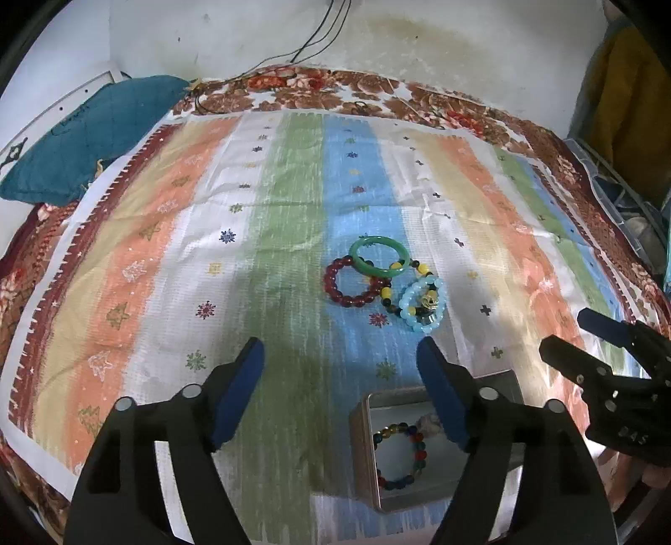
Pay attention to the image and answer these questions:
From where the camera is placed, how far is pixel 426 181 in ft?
1.458

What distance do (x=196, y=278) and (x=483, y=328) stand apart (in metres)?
0.348

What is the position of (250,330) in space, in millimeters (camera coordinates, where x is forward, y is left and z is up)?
(241, 89, -54)

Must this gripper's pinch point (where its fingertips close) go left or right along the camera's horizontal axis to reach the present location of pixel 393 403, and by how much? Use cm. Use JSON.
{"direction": "right", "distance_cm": 4.7}

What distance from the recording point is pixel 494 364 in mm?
248

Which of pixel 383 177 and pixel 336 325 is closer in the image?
pixel 336 325

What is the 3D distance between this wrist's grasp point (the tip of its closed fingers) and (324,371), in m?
0.115

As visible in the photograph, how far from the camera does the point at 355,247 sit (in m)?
0.329

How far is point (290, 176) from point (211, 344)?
0.300 metres

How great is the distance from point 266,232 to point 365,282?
14.6 cm

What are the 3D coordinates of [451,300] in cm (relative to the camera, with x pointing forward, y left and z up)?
(29.9, -13.8, -2.9)

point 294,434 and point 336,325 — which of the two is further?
point 336,325

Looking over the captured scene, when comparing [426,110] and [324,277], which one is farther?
[426,110]

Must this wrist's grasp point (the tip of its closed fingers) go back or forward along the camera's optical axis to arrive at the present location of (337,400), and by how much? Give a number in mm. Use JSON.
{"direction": "forward", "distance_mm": 85}

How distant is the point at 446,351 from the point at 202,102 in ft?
2.959

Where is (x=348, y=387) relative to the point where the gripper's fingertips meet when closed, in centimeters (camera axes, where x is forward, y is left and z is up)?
(9.4, -0.8, -6.9)

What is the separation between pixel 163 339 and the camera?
21.8cm

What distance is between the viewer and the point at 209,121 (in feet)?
1.748

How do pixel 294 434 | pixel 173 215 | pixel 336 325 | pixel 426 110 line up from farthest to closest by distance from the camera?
pixel 426 110
pixel 173 215
pixel 336 325
pixel 294 434

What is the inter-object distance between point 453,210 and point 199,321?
409 millimetres

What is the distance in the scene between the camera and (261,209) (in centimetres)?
35.4

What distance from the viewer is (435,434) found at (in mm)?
200

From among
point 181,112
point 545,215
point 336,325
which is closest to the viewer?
point 336,325

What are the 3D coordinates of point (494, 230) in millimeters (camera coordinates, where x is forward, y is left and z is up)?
(389, -271, 81)

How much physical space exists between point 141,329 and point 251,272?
0.149 meters

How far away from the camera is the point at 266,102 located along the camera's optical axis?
1.991ft

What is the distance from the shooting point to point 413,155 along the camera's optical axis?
1.647 ft
